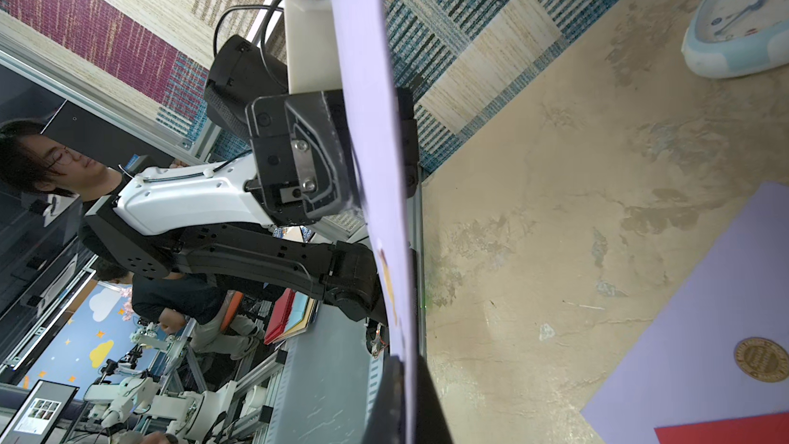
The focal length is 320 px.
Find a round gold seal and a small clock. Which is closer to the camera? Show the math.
Round gold seal: pixel (760, 357), depth ≈ 20.5 cm
Small clock: pixel (773, 13), depth ≈ 26.2 cm
Comparison: 20.5 < 26.2
Closer: round gold seal
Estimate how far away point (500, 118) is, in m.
0.570
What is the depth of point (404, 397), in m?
0.076
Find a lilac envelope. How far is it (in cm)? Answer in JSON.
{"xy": [779, 279], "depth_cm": 21.4}
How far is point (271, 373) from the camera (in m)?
0.845
